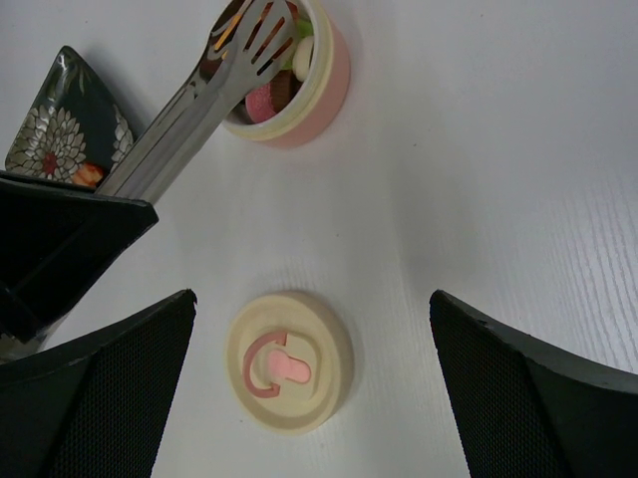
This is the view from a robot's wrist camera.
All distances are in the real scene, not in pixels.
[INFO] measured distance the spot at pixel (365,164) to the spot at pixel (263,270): 128 millimeters
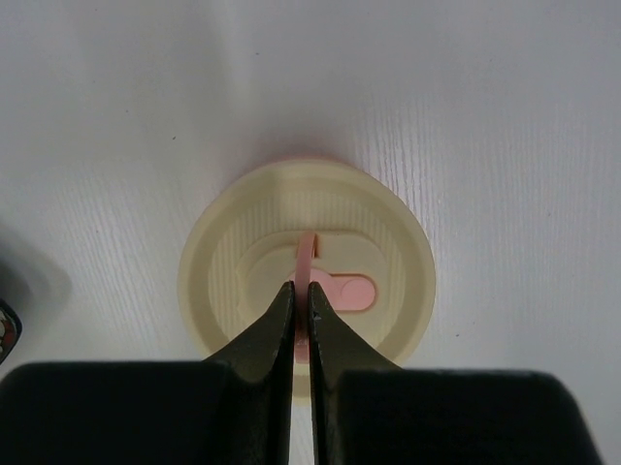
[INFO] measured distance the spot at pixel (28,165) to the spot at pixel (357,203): 190 millimeters
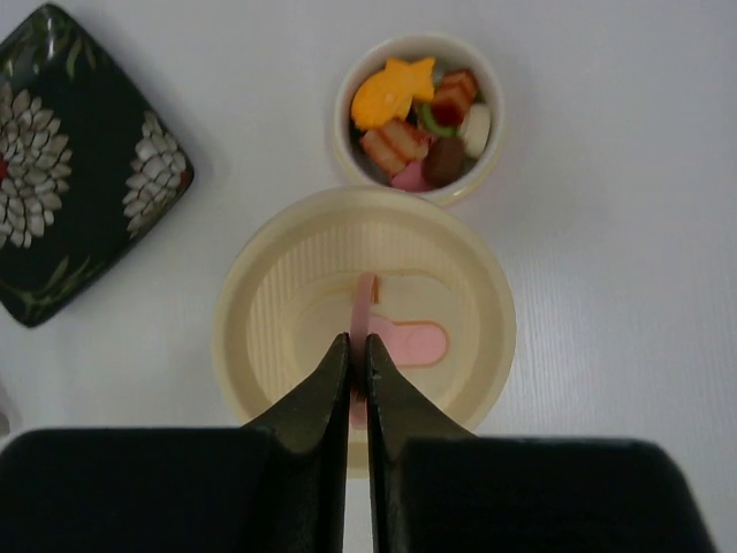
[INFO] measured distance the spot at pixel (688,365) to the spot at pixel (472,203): 195 millimeters
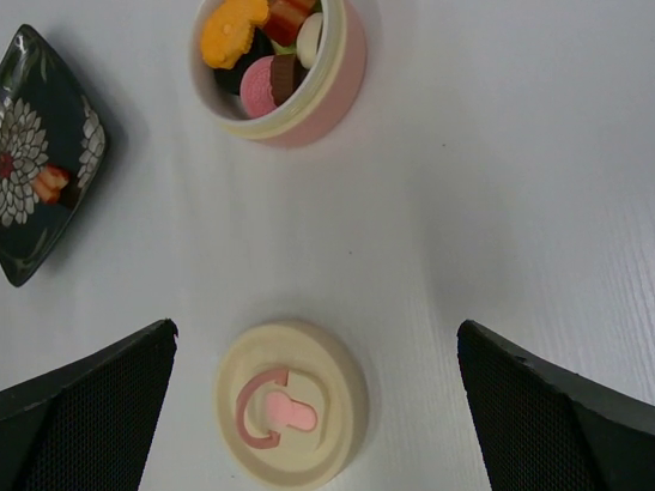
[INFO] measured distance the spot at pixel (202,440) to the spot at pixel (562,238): 299 millimeters
